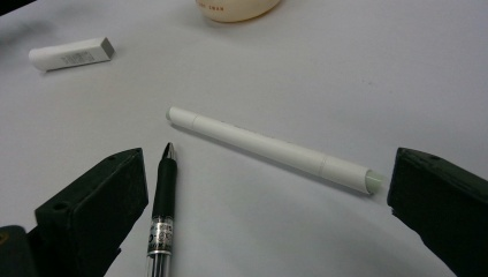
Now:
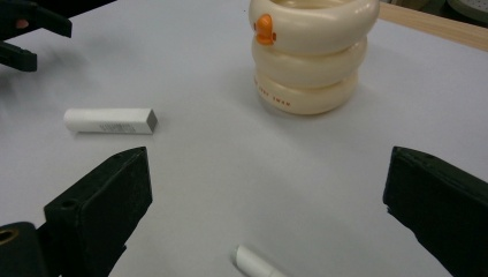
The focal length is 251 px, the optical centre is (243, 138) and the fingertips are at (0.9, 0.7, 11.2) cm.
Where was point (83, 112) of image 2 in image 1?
[45, 48]
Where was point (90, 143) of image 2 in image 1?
[57, 78]
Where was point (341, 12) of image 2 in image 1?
out of view
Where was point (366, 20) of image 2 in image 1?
out of view
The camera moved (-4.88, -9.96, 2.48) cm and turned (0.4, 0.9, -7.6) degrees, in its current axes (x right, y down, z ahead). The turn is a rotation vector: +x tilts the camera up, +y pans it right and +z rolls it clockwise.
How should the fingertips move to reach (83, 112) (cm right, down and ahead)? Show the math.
Match in image 1: (45, 48)
Lens distortion: small
Without the rotation = (45, 48) rotated by (-0.4, -0.9, 7.6) degrees = (53, 23)
Shift in y = 23 − 112 = -89 px
Pixels from centre = 23 − 138 = -115 px
Depth = (focal length × move down − pixels from centre × move ahead) / shift = (251 × (-9.96) − (-115) × 2.48) / (-89) = (-2499.96 − (-285.2)) / (-89) = -2214.76 / (-89) = 24.9 cm
Right of the camera = (x − centre x) × depth / focal length = (83 − 243) × 24.9 / 251 = -15.9 cm
Down from the camera = (y − centre y) × depth / focal length = (112 − 138) × 24.9 / 251 = -2.6 cm
From the fingertips = (right, down, depth) − fingertips = (-15.9, -2.6, 24.9) − (0.9, 0.7, 11.2) = (-16.8, -3.3, 13.7) cm
Between the fingers? no
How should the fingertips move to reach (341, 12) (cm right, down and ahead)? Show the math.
Match in image 1: out of view, so can't triangulate
Depth by eye ≈ 17.4 cm
Right of the camera = (x − centre x) × depth / focal length = (341 − 243) × 17.4 / 251 = 6.8 cm
Down from the camera = (y − centre y) × depth / focal length = (12 − 138) × 17.4 / 251 = -8.7 cm
From the fingertips = (right, down, depth) − fingertips = (6.8, -8.7, 17.4) − (0.9, 0.7, 11.2) = (5.9, -9.4, 6.2) cm
Between the fingers? no
